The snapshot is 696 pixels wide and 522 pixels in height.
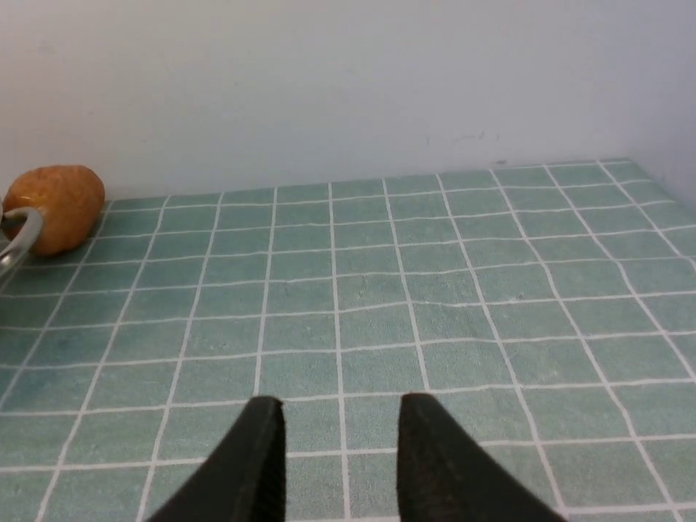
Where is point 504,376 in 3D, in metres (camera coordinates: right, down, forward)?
(0.084, 0.062, 0.357)

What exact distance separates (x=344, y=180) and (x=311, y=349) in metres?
0.231

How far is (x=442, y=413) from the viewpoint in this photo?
4.20 inches

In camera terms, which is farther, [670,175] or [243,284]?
[670,175]

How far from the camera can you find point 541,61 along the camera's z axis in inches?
20.80

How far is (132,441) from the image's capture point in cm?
33.1

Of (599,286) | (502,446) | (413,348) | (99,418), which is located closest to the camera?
(502,446)

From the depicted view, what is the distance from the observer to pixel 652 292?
1.353 feet

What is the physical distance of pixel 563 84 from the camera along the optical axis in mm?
541

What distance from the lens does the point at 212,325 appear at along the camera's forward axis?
0.412 m

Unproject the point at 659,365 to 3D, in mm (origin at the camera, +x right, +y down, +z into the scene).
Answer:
(164, 55, 357)

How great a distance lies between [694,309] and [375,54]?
0.288 meters

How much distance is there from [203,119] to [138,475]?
1.035 feet

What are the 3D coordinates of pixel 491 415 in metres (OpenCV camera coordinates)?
(0.072, 0.077, 0.333)

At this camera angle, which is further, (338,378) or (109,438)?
(338,378)

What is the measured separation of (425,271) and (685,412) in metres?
0.177

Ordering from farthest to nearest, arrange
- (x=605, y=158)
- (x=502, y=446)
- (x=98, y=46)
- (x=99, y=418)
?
(x=605, y=158), (x=98, y=46), (x=99, y=418), (x=502, y=446)

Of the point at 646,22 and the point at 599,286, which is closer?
the point at 599,286

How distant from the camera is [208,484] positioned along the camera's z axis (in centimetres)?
8.3

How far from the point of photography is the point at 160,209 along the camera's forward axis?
0.553m

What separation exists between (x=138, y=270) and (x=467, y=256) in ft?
0.774

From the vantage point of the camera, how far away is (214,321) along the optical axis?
1.363 ft

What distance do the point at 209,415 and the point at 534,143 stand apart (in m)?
0.371
